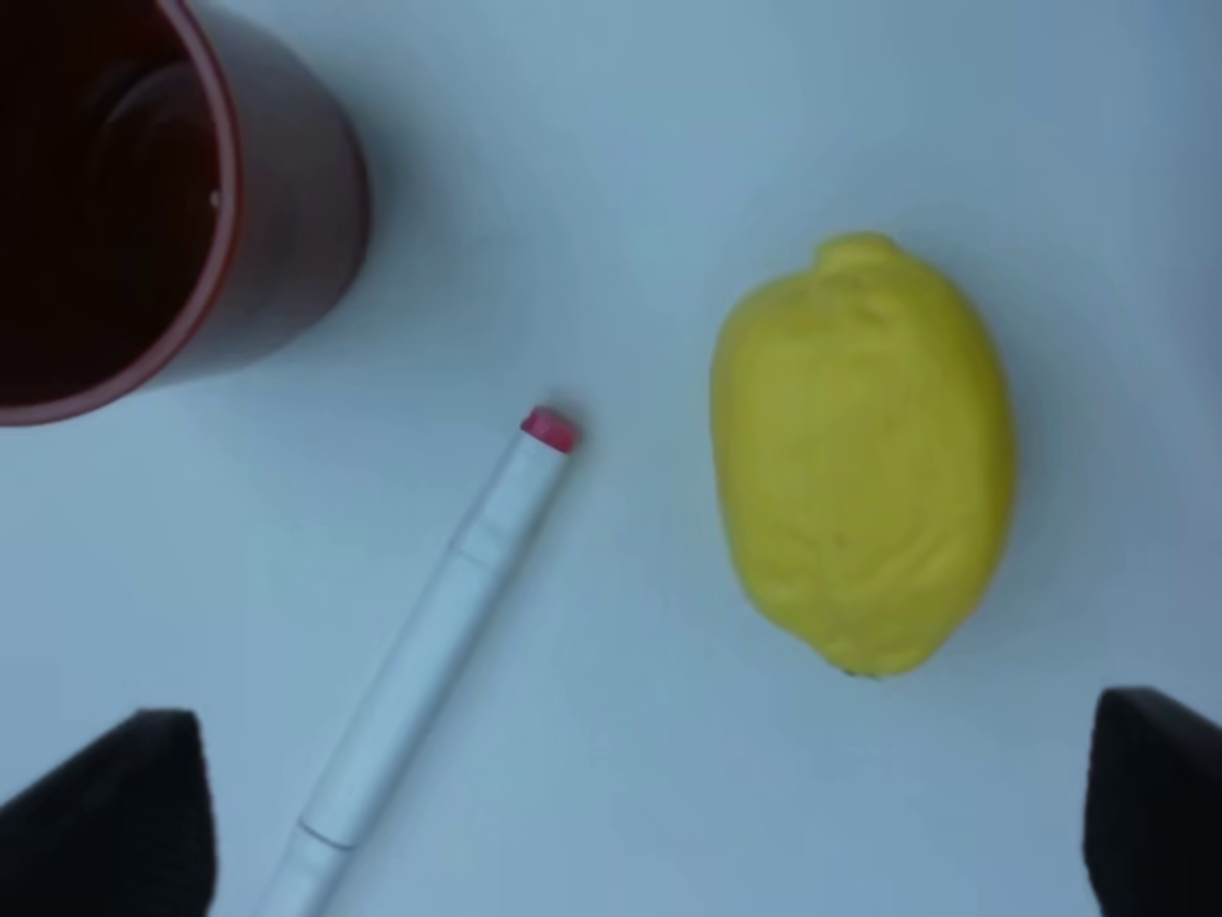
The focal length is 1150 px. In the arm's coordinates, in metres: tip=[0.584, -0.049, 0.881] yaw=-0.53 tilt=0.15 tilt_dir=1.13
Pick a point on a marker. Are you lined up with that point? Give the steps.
Marker: pixel (405, 698)
Spot straight below the gripper: (635, 432)
Error right in the image ≈ -0.057 m
Error up in the image ≈ -0.066 m
Image right, in the arm's axes = (cos(yaw), sin(yaw)) = (cos(-0.53), sin(-0.53)) = (0.863, -0.506)
Image up, in the arm's axes = (-sin(yaw), cos(yaw)) = (0.506, 0.863)
Move = error right * image right + error up * image up = -0.057 * (0.863, -0.506) + (-0.066) * (0.506, 0.863) = (-0.083, -0.028) m
Target = tip + move = (0.584, -0.049) + (-0.083, -0.028) = (0.501, -0.077) m
Length of the move = sqrt((-0.083)^2 + (-0.028)^2) = 0.088 m
Lined up (within 0.02 m)? 0.088 >= 0.02, so no
